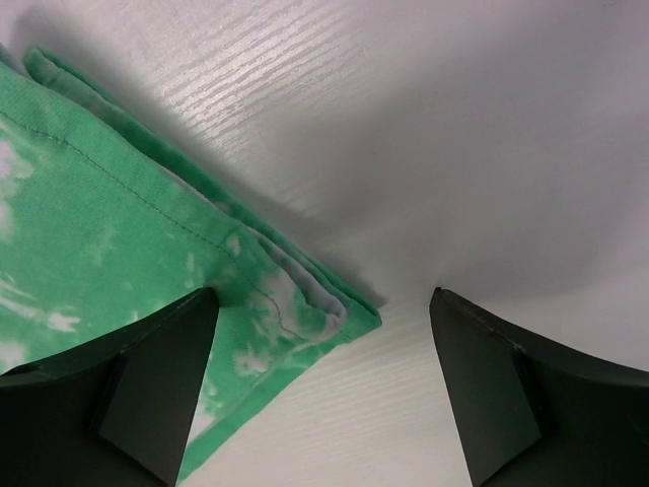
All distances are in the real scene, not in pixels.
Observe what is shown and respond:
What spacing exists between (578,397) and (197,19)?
124mm

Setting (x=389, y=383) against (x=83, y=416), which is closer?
(x=83, y=416)

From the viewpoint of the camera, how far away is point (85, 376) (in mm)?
71

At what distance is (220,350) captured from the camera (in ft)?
0.525

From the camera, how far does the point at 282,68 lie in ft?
0.375

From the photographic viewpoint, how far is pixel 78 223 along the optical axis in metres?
0.140

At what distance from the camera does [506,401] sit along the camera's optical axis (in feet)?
0.282

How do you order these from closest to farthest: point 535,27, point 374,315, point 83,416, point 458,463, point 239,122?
point 83,416, point 535,27, point 239,122, point 374,315, point 458,463

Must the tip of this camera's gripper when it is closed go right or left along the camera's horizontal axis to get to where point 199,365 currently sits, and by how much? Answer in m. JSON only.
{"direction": "left", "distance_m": 0.040}

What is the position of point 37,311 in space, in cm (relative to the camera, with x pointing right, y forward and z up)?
(-11.9, 16.5, -2.9)

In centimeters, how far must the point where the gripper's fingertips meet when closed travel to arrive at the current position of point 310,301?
0.8

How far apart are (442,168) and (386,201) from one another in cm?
2.0

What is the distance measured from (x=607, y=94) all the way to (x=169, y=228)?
0.450 feet

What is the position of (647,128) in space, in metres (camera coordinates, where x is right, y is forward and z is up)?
(0.092, 0.111, 0.032)

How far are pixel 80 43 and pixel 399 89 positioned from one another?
0.095 metres

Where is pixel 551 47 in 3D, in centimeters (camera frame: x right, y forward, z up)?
(6.1, 10.4, 5.1)

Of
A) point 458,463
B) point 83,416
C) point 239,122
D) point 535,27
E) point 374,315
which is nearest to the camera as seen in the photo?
point 83,416

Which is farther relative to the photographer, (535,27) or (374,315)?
(374,315)

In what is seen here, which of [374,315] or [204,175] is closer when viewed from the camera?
[204,175]

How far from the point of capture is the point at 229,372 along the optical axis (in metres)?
0.163

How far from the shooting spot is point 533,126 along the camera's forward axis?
0.373 feet

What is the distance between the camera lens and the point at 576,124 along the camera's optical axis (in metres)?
0.112

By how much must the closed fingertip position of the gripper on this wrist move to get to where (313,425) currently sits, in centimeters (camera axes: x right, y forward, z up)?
(-0.3, 3.7, -6.5)

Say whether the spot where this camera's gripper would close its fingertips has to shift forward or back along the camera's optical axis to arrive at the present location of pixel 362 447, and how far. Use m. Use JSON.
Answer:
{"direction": "forward", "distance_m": 0.041}

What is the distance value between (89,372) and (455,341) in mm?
96

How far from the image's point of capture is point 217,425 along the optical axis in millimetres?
187
